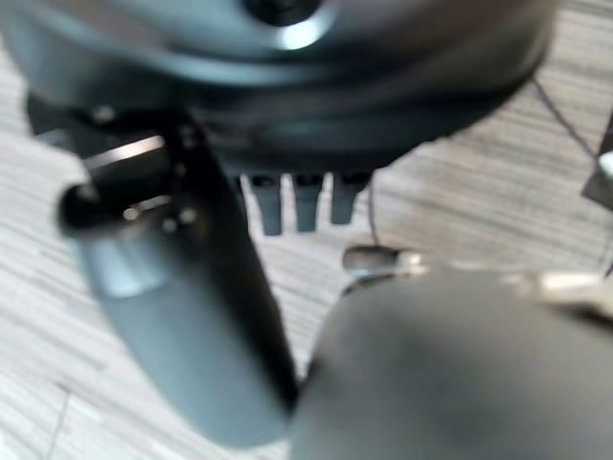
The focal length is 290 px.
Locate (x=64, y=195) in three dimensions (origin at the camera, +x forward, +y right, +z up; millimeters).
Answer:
(49, -41, 7)

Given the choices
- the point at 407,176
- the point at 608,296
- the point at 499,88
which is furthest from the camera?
the point at 407,176

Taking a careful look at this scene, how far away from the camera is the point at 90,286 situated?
0.157 ft

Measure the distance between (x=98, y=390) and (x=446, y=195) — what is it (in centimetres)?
93.2

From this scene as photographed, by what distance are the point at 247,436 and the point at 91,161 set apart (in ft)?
0.23

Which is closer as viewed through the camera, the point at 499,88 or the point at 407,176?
the point at 499,88

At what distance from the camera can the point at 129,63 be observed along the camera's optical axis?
0.04m

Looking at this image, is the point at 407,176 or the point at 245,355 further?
the point at 407,176

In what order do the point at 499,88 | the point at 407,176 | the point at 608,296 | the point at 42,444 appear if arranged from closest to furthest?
the point at 499,88 < the point at 608,296 < the point at 407,176 < the point at 42,444

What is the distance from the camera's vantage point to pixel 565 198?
521 millimetres

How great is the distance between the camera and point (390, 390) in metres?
0.07

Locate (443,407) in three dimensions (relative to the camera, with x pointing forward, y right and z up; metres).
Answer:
(0.066, 0.031, -0.038)

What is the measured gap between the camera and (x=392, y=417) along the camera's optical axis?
6.8 cm

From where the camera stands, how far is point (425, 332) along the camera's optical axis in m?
0.09

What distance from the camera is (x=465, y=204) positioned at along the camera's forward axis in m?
0.55

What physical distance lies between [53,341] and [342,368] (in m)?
0.97

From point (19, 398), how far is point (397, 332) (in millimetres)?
1162

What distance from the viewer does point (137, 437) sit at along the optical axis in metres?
0.70

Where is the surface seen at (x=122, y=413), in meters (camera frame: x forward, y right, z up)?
(0.707, -0.449, -0.425)

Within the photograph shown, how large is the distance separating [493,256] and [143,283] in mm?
627

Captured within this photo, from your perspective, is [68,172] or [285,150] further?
[68,172]

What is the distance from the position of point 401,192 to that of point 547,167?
0.841 ft

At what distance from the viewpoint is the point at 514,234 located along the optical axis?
0.54 m
